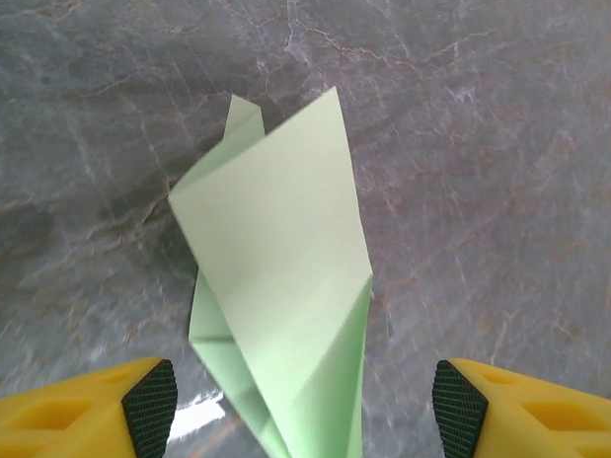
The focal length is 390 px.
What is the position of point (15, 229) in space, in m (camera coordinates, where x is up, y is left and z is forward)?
(0.000, 0.084, 0.109)

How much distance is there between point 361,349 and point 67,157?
0.495 ft

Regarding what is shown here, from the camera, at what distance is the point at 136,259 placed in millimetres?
130

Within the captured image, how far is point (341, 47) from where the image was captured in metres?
0.189

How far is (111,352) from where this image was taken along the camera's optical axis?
4.94 inches

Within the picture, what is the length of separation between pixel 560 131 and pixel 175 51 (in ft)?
1.209

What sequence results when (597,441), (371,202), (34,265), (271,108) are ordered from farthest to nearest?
(371,202), (271,108), (34,265), (597,441)

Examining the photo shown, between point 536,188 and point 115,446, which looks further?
point 536,188

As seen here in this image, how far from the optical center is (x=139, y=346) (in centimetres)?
13.1

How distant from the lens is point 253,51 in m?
0.158

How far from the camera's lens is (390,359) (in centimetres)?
21.5

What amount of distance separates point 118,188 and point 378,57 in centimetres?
14.9

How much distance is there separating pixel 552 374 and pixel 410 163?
0.279 m

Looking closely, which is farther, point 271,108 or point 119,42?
point 271,108

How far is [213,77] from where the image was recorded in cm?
14.8

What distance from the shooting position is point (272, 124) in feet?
0.541

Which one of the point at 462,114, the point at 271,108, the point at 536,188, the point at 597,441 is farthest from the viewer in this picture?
the point at 536,188

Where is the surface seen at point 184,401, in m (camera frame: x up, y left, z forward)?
(-0.063, 0.045, 0.141)

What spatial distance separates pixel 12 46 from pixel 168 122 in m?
0.047

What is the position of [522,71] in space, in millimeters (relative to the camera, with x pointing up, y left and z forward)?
(128, -176, 316)

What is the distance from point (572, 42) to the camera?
386 millimetres

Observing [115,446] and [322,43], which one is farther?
[322,43]

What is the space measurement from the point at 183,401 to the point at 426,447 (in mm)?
169
